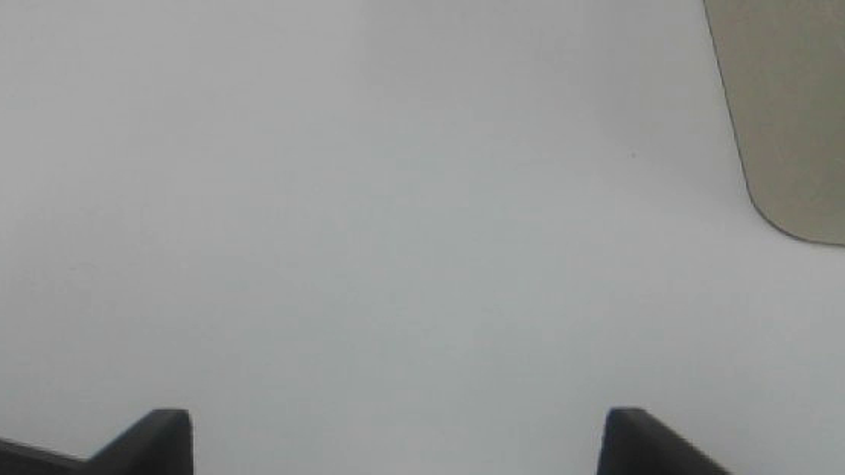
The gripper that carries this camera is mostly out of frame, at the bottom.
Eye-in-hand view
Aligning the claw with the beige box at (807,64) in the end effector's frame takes 0.214 m right and 0.028 m up.
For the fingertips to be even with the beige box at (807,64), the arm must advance 0.294 m.
